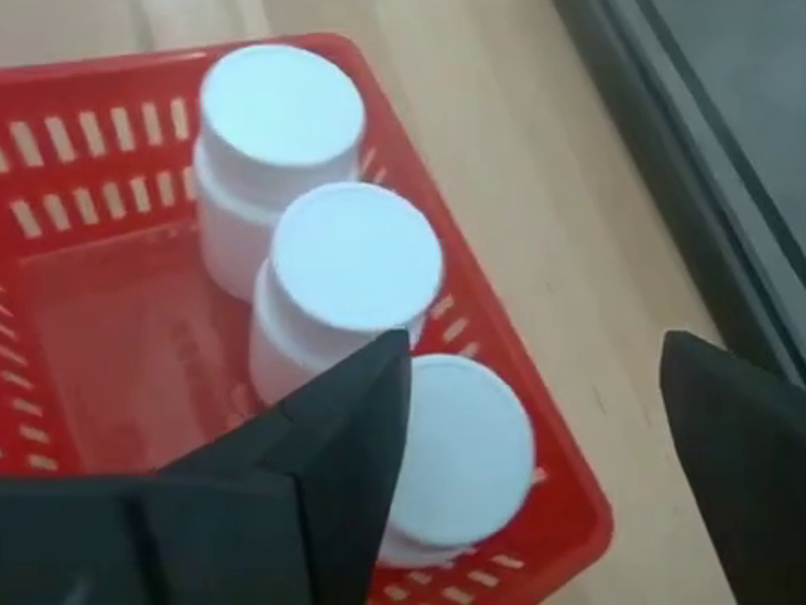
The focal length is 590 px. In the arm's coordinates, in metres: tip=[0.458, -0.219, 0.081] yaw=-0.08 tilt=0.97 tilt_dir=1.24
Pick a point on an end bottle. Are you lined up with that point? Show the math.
End bottle: pixel (462, 450)
Spot straight below the gripper: (506, 401)
Error right in the image ~ -0.009 m
Error up in the image ~ -0.011 m
Image right, in the arm's axes = (cos(yaw), sin(yaw)) = (cos(-0.08), sin(-0.08)) = (0.997, -0.080)
Image up, in the arm's axes = (-sin(yaw), cos(yaw)) = (0.080, 0.997)
Move = error right * image right + error up * image up = -0.009 * (0.997, -0.080) + (-0.011) * (0.080, 0.997) = (-0.010, -0.010) m
Goal = tip + move = (0.458, -0.219) + (-0.010, -0.010) = (0.448, -0.229) m
Length of the move = sqrt((-0.010)**2 + (-0.010)**2) = 0.014 m
Lined up (within 0.02 m)? 0.014 < 0.02, so yes
